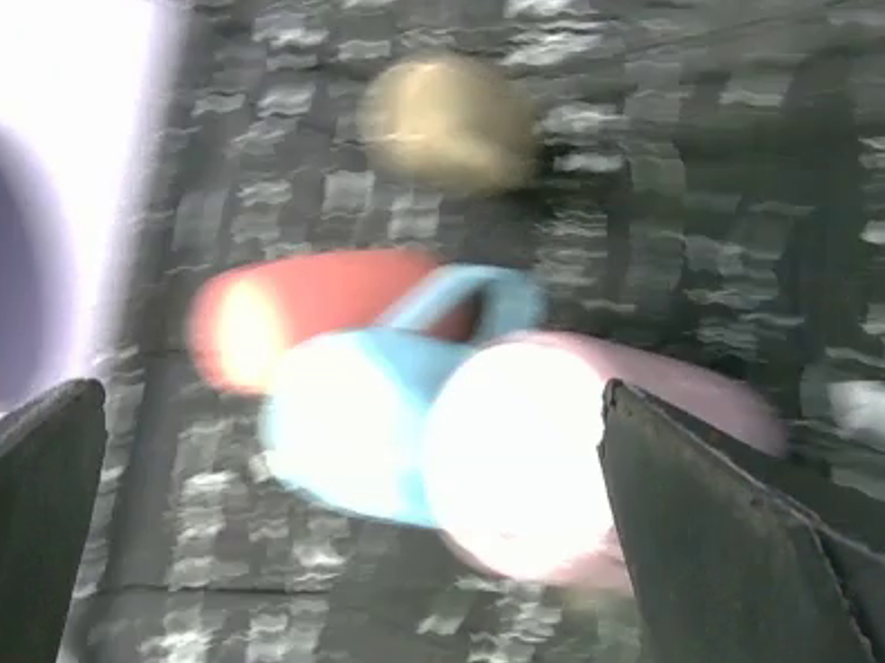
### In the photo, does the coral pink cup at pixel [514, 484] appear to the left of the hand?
no

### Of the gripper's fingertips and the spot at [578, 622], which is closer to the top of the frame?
The gripper's fingertips are closer to the top edge than the spot at [578, 622].

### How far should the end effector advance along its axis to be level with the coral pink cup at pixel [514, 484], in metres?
0.055 m or so.

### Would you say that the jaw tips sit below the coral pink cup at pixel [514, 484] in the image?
No.

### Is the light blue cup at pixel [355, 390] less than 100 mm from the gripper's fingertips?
no

